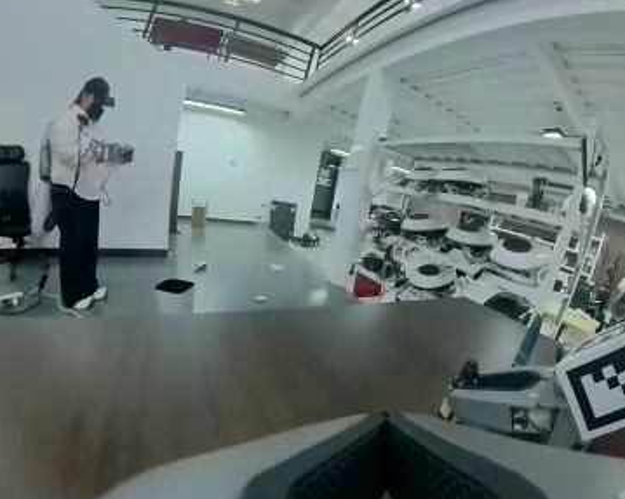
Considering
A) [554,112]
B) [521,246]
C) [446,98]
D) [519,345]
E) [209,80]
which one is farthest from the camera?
[209,80]

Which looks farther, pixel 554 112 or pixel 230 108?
pixel 230 108

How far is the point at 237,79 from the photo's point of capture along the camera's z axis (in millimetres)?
4181

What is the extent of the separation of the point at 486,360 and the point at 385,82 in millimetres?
2922

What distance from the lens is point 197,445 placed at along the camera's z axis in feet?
0.620

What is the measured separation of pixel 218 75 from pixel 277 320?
4933 mm

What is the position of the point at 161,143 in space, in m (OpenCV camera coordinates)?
(-1.670, -1.160, 2.791)

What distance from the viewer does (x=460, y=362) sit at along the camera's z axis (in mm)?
349

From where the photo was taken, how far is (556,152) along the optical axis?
3.466ft

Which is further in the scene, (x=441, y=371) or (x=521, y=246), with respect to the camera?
(x=521, y=246)

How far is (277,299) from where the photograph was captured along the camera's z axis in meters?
2.326

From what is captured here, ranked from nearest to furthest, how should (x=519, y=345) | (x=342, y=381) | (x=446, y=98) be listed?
(x=342, y=381) → (x=519, y=345) → (x=446, y=98)

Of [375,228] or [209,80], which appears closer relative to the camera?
[375,228]

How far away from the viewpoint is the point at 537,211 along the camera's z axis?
105.6 cm

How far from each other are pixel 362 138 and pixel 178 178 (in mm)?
3048

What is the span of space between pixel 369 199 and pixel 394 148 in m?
0.563

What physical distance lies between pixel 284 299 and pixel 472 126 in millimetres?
3835

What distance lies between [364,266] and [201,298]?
1501mm

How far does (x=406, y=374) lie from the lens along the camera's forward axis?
313mm

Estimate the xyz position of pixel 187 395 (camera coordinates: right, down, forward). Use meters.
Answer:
(-0.136, 0.143, 0.246)

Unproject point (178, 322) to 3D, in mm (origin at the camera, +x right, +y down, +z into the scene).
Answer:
(-205, 103, 385)

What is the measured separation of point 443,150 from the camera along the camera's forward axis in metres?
1.992

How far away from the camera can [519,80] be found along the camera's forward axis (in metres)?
1.913
